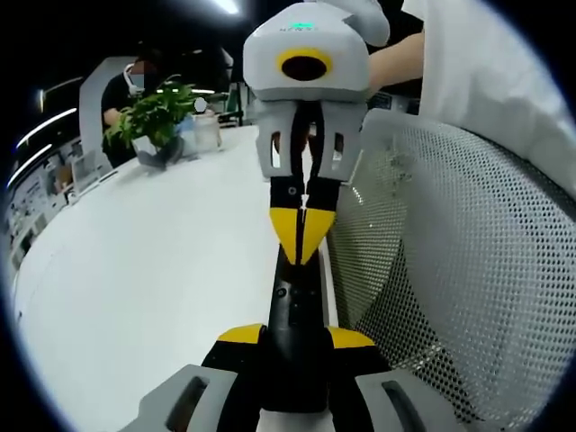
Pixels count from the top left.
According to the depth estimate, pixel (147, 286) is 0.142m from the camera.
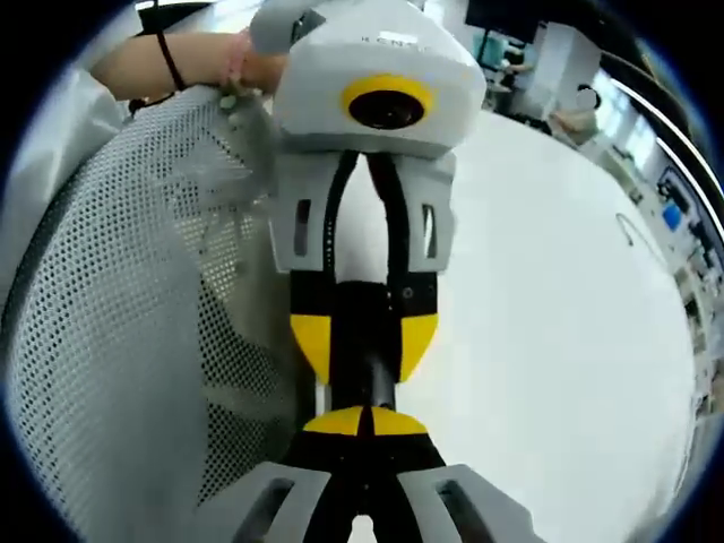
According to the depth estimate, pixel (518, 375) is 0.146m from the camera.
